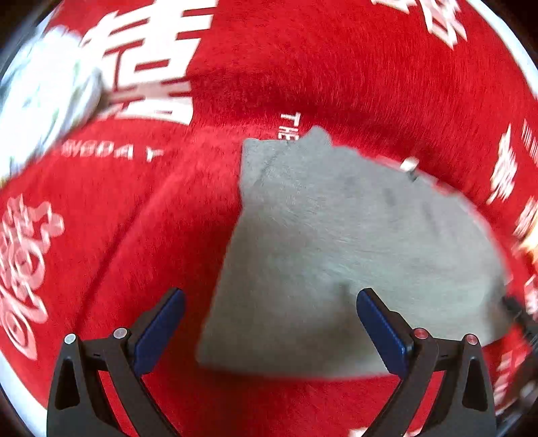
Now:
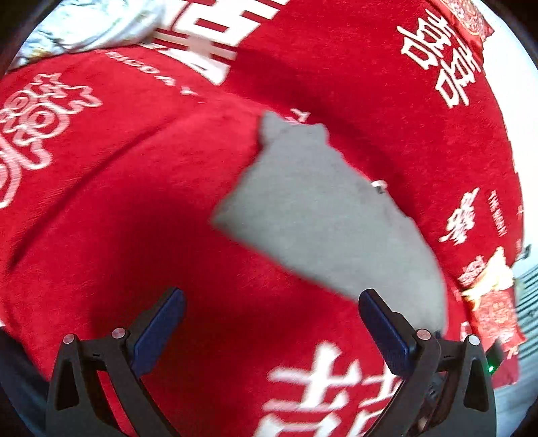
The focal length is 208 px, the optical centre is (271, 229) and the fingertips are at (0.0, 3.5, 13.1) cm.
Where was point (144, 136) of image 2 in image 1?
[120, 235]
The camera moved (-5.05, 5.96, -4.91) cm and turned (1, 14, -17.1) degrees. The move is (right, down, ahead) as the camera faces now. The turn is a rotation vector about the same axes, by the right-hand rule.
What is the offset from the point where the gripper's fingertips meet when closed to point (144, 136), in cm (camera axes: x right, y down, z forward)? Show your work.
Same point in image 1: (120, 235)
Lens distortion: too large to triangulate
Estimated depth ≈ 16.7 cm
Right of the camera ≈ -12.9 cm
Down from the camera ≈ -9.5 cm
Offset = (right, down, depth) - fingertips = (-12.9, -9.5, 16.7) - (0.0, 3.5, 13.1) = (-12.9, -13.0, 3.6) cm
Between the fingers? no
